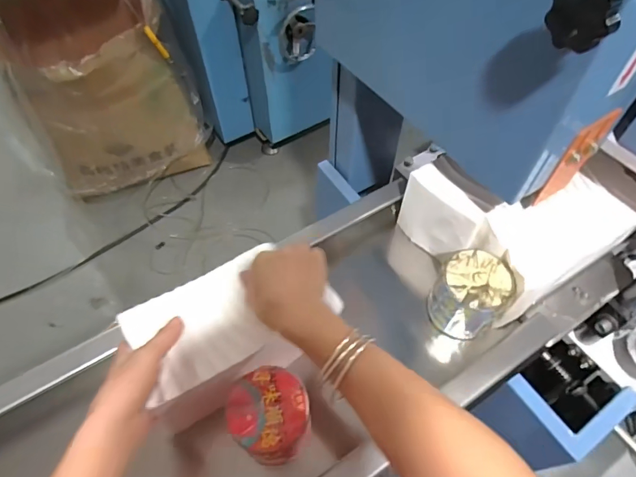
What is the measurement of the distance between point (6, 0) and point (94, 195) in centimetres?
76.3

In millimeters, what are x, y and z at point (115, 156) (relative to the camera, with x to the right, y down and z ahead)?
(-773, -312, 1594)

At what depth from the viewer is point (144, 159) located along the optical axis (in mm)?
1678

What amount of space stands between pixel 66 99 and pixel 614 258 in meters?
1.506

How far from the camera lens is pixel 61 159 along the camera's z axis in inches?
59.56

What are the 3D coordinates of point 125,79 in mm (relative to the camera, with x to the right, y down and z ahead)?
(-653, -537, 1412)

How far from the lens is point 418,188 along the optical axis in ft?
1.881

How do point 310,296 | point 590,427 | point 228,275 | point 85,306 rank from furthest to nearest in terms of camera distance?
point 85,306
point 590,427
point 228,275
point 310,296

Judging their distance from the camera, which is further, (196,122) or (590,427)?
(196,122)

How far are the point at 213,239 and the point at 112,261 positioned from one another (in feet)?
1.283

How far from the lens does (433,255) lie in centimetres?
62.9

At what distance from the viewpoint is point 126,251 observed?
64.70 inches

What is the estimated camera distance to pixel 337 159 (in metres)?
0.851

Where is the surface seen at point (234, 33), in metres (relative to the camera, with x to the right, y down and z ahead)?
(-0.295, -0.727, 1.480)

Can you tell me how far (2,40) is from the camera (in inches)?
58.68

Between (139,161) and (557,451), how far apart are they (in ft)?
5.350

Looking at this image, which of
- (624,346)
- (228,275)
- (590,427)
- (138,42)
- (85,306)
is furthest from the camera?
(85,306)

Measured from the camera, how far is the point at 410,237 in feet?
2.126

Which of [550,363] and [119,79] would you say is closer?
[550,363]

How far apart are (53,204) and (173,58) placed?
0.840 m

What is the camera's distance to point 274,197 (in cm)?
189.0

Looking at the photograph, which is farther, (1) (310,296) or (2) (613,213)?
(2) (613,213)

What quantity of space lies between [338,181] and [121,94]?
1.004 meters
